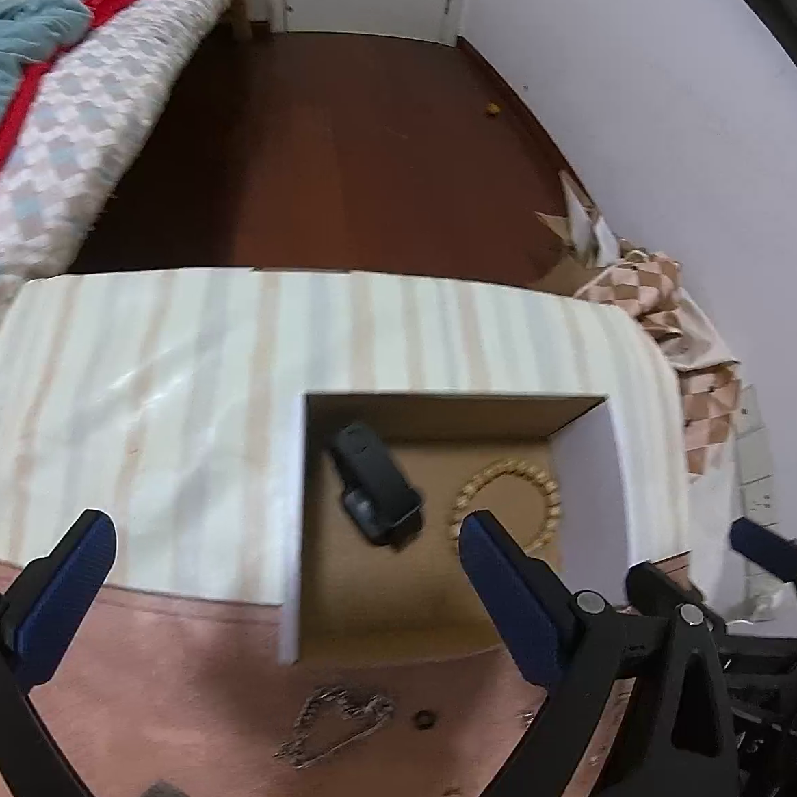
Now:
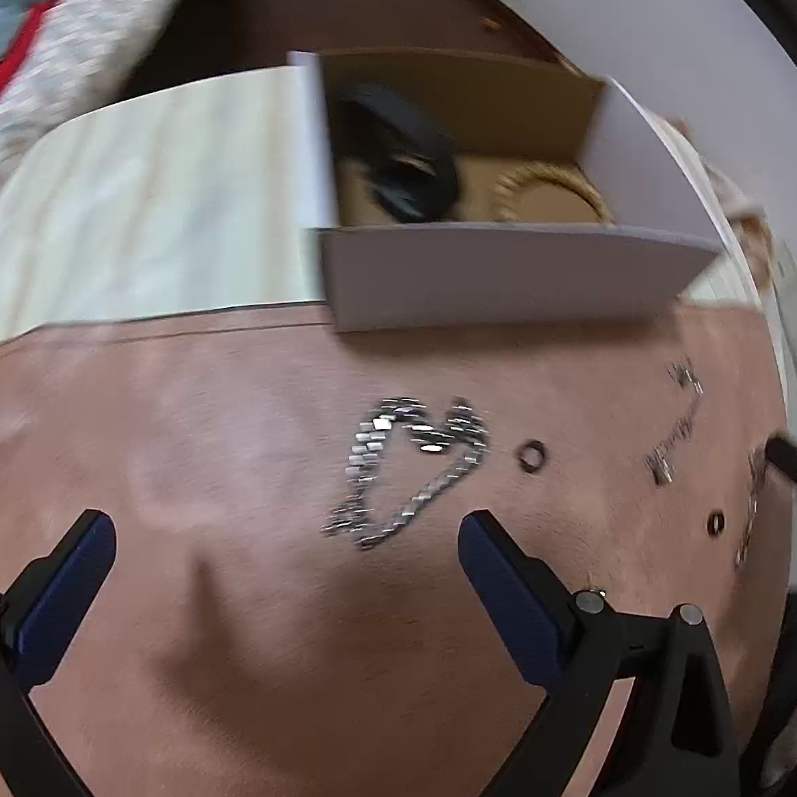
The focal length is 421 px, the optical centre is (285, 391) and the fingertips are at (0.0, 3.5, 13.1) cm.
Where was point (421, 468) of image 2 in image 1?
[345, 726]
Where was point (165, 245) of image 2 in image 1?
[154, 522]
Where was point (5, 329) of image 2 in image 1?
[7, 551]
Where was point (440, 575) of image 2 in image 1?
[350, 780]
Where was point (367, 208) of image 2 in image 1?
[337, 518]
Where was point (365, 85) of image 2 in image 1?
[344, 431]
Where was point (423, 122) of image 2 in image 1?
[389, 473]
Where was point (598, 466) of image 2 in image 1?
[475, 722]
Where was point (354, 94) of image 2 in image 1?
[333, 440]
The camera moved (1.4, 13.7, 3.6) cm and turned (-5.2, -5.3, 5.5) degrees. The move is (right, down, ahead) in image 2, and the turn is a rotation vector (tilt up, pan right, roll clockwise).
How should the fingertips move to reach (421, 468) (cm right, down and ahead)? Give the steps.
Same point in image 1: (345, 726)
Lens distortion: too large to triangulate
Depth by eye ≈ 15.4 cm
Right of the camera ≈ 5.2 cm
Down from the camera ≈ 3.0 cm
From the fingertips = (right, down, depth) - fingertips = (5.2, 3.0, 15.4) - (0.0, 3.5, 13.1) = (5.2, -0.5, 2.3) cm
Is that point where the fingertips would close? no
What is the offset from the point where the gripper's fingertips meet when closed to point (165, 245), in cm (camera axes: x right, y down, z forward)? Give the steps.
Same point in image 1: (154, 522)
Lens distortion: too large to triangulate
Depth by eye ≈ 20.5 cm
Right of the camera ≈ -6.3 cm
Down from the camera ≈ -7.6 cm
From the fingertips = (right, down, depth) - fingertips = (-6.3, -7.6, 20.5) - (0.0, 3.5, 13.1) = (-6.3, -11.1, 7.4) cm
Is that point where the fingertips would close? no
